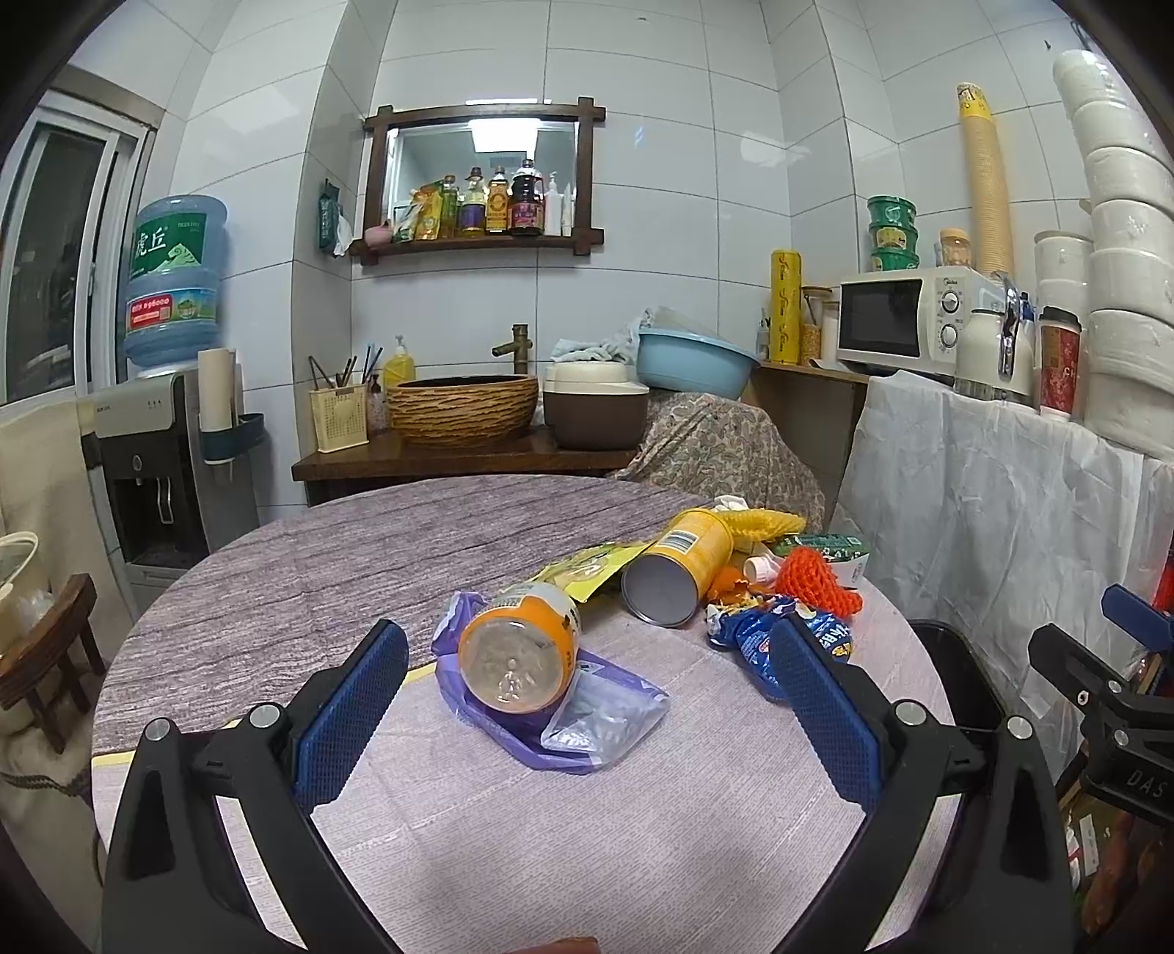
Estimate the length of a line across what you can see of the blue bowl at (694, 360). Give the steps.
Real size ~ 14.2 cm
Opposite edges: (690, 392), (699, 334)
Size in the image = sqrt((699 - 690)**2 + (392 - 334)**2) = 59 px
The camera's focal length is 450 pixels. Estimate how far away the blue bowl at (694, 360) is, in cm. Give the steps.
Depth = focal length * real size / size in the image = 450 * 14.2 / 59 = 108.3 cm
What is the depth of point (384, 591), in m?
0.392
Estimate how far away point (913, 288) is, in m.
0.739
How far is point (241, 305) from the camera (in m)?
0.777
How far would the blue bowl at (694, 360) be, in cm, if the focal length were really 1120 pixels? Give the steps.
Depth = focal length * real size / size in the image = 1120 * 14.2 / 59 = 269.6 cm
